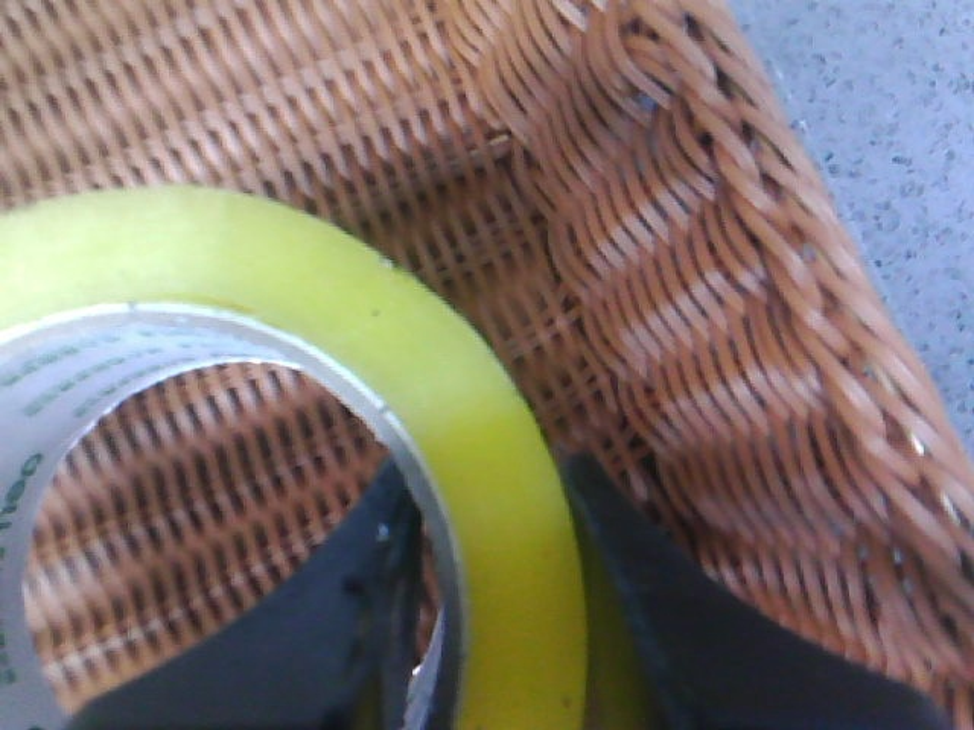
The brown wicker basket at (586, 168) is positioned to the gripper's right.
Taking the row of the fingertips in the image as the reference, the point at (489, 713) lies below it.
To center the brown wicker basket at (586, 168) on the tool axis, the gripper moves 0.9 inches to the right and 1.9 inches up.
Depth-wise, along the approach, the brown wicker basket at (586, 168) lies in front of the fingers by 2.8 inches.
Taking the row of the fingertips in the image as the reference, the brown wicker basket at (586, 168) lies above it.
